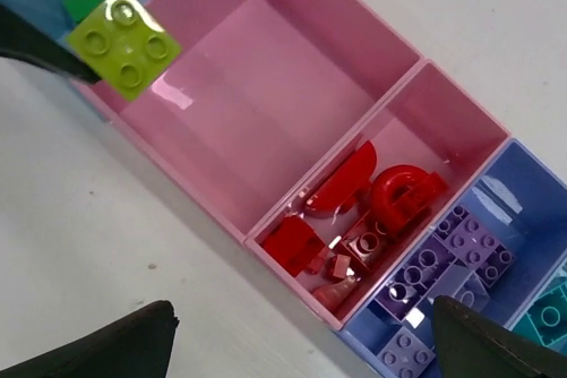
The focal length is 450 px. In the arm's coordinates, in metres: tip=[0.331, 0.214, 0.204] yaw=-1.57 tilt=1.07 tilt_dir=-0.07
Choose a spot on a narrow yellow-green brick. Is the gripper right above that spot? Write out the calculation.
Narrow yellow-green brick: pixel (120, 41)
Where the gripper would land: (284, 325)
Error right in the picture ~ -0.070 m
Error up in the picture ~ 0.106 m
Picture right, in the arm's axes = (cos(yaw), sin(yaw)) = (cos(-1.57), sin(-1.57)) = (0.001, -1.000)
Picture up, in the arm's axes = (-sin(yaw), cos(yaw)) = (1.000, 0.001)
Move = error right * picture right + error up * picture up = -0.070 * (0.001, -1.000) + 0.106 * (1.000, 0.001) = (0.106, 0.070) m
Target = tip + move = (0.331, 0.214) + (0.106, 0.070) = (0.437, 0.284) m
Distance to move = sqrt(0.106**2 + 0.070**2) = 0.127 m
Lined up (within 0.02 m)? 0.127 >= 0.02, so no
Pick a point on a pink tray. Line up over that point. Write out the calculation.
Pink tray: pixel (289, 75)
Where the gripper would land: (284, 325)
Error right in the picture ~ 0.003 m
Error up in the picture ~ 0.190 m
Picture right, in the arm's axes = (cos(yaw), sin(yaw)) = (cos(-1.57), sin(-1.57)) = (0.001, -1.000)
Picture up, in the arm's axes = (-sin(yaw), cos(yaw)) = (1.000, 0.001)
Move = error right * picture right + error up * picture up = 0.003 * (0.001, -1.000) + 0.190 * (1.000, 0.001) = (0.190, -0.003) m
Target = tip + move = (0.331, 0.214) + (0.190, -0.003) = (0.521, 0.211) m
Distance to move = sqrt(0.190**2 + (-0.003)**2) = 0.190 m
Lined up to begin with (within 0.02 m)? 0.190 >= 0.02, so no
